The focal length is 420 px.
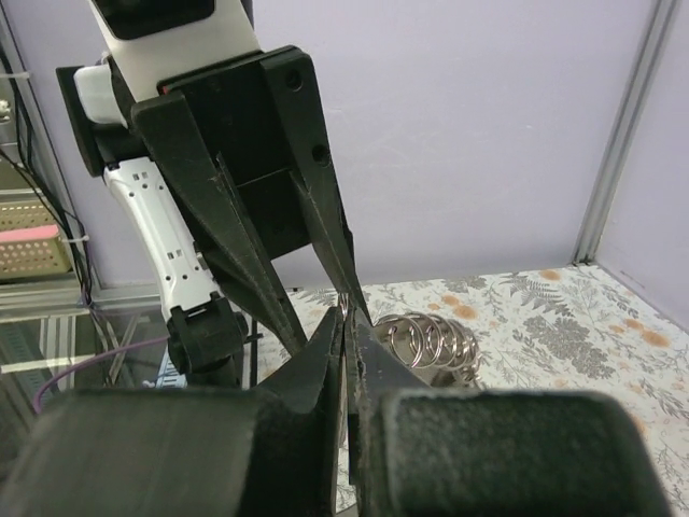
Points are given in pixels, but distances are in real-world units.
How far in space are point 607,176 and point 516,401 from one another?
0.965m

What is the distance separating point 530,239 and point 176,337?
739mm

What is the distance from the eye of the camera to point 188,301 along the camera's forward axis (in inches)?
18.91

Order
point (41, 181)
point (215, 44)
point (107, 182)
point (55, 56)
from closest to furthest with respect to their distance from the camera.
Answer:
point (215, 44)
point (107, 182)
point (55, 56)
point (41, 181)

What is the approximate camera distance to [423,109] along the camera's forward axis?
72.8 centimetres

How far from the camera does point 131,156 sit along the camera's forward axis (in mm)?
498

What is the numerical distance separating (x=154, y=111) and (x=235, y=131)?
3.3 centimetres

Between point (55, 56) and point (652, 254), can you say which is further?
point (652, 254)

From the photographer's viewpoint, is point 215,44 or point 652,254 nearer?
point 215,44

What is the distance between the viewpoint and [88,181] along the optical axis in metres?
0.689

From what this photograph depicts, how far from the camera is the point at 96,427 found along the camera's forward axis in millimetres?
33

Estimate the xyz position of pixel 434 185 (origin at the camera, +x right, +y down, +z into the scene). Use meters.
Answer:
(0.164, -0.148, 0.803)

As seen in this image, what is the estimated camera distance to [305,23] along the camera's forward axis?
0.635 meters

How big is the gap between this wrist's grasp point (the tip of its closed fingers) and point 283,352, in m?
0.520

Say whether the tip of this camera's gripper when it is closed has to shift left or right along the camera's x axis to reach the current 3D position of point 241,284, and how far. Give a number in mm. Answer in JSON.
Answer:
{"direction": "left", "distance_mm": 50}

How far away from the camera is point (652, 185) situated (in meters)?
0.761

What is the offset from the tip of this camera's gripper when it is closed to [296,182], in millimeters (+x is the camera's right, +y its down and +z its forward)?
(-23, -55, 43)

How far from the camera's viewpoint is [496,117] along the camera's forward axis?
75.6 centimetres

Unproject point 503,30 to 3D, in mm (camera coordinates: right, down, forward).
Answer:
(254, -382, 685)

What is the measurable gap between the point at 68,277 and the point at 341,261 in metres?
0.839

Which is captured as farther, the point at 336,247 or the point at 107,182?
the point at 107,182

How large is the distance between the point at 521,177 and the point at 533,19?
0.272 metres

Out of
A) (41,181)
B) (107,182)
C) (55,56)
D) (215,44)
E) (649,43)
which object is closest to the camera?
(215,44)

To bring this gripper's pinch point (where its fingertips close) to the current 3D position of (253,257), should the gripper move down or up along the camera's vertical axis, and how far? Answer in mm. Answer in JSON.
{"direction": "up", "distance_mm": 21}

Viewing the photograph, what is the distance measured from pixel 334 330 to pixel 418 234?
74.8cm

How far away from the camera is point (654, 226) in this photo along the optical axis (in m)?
0.768

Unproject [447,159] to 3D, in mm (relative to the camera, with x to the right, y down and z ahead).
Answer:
(184, -192, 781)
